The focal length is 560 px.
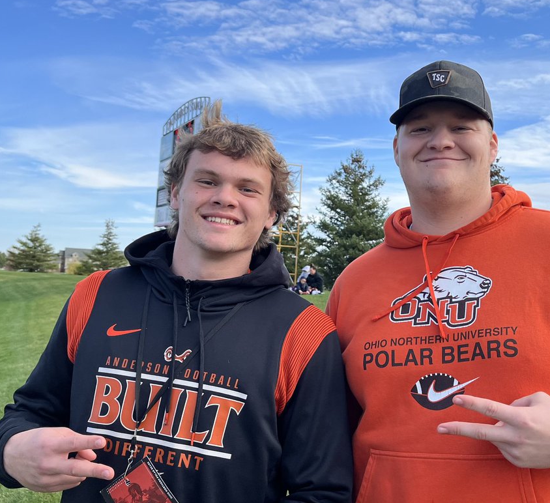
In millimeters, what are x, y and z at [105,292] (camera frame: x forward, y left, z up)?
(2263, 666, -158)

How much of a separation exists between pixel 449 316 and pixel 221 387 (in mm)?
845

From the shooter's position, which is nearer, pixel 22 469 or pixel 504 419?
pixel 504 419

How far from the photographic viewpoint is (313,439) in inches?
76.4

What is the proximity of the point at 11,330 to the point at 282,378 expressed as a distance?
19.7m

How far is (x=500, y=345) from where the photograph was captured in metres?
1.89

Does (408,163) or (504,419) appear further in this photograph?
(408,163)

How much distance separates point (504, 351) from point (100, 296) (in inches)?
59.6

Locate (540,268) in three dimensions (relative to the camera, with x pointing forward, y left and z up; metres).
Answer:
(1.96, -0.95, -0.06)

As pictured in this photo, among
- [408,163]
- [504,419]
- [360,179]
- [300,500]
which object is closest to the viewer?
[504,419]

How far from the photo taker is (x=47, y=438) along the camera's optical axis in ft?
6.12

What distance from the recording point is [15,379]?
37.1 feet

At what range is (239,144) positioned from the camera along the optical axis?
2.29m

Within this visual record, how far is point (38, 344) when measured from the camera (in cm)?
1582

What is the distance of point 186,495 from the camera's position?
1.91 m

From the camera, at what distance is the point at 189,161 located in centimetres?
242

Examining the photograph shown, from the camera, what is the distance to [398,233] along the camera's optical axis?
2443 mm

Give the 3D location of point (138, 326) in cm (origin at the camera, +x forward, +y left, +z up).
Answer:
(214, 51, -28)

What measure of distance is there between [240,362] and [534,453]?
97cm

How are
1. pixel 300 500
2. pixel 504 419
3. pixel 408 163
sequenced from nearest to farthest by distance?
pixel 504 419, pixel 300 500, pixel 408 163

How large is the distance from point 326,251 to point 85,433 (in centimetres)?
3395

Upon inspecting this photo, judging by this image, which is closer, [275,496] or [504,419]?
[504,419]

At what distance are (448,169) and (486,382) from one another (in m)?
0.82
